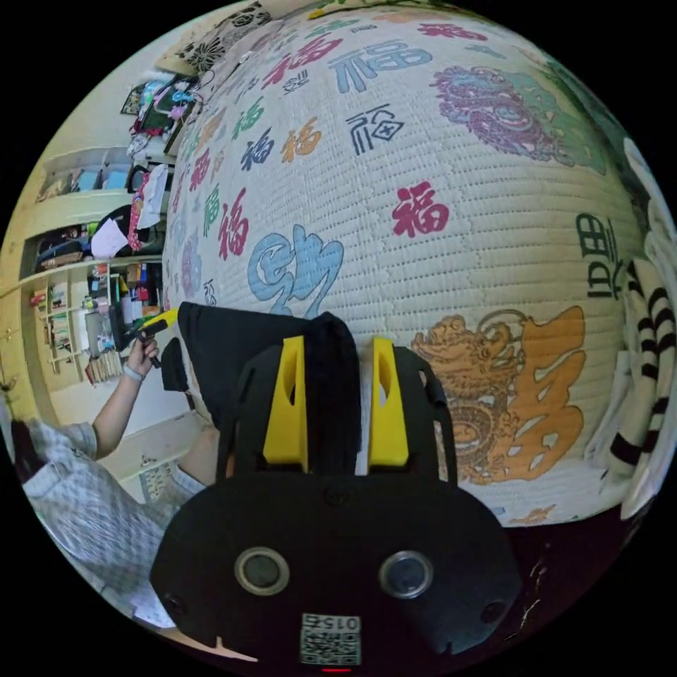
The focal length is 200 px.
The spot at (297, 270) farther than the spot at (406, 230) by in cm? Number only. 7.2
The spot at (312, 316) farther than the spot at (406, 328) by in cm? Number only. 5.4
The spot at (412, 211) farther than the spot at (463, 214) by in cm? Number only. 2.1
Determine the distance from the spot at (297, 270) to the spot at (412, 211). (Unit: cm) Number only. 14.0
